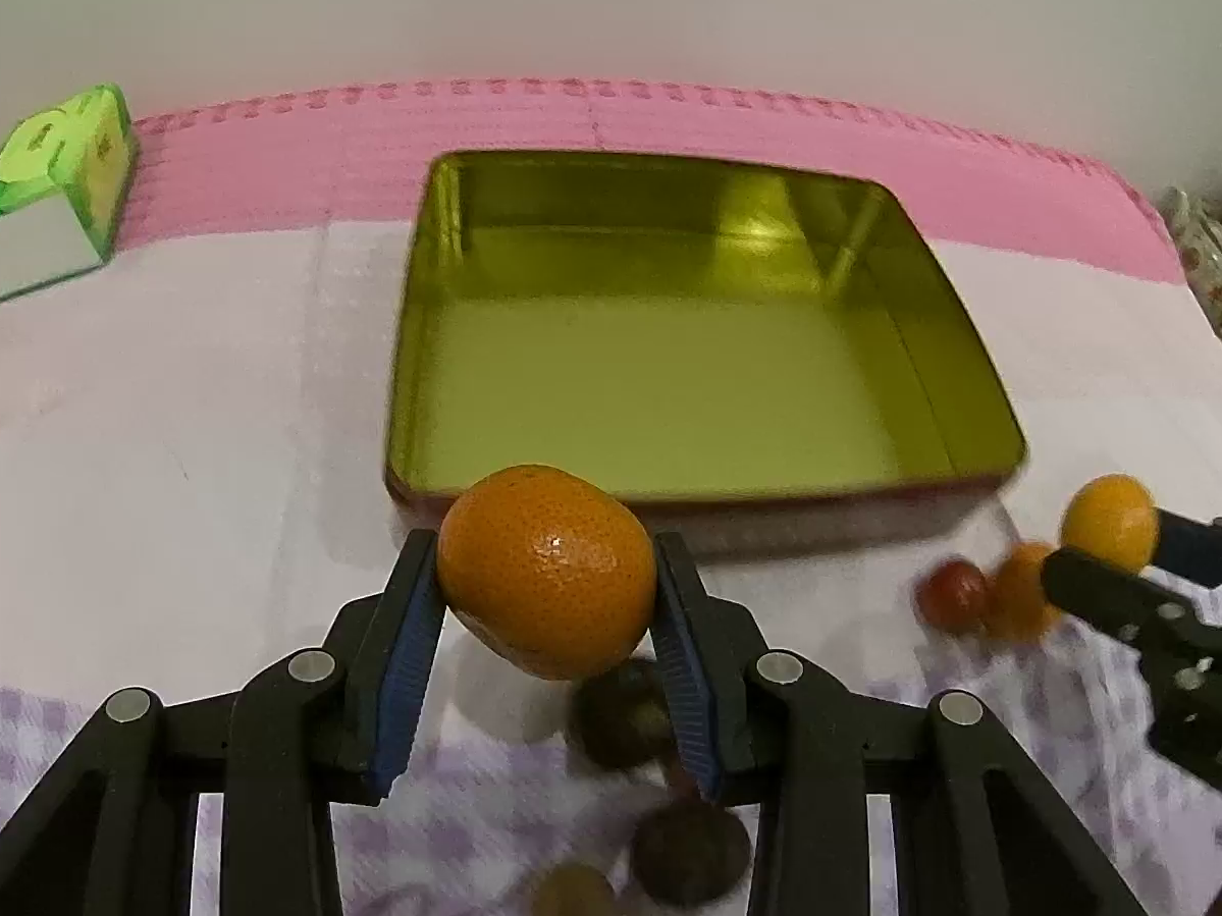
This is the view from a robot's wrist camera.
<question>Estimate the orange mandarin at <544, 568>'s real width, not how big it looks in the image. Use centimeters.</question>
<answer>about 4cm</answer>
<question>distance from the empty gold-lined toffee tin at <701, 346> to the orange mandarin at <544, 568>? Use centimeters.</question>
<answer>about 19cm</answer>
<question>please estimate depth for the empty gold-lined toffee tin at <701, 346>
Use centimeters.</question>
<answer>about 27cm</answer>
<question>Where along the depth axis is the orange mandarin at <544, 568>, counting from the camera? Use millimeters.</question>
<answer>about 95mm</answer>
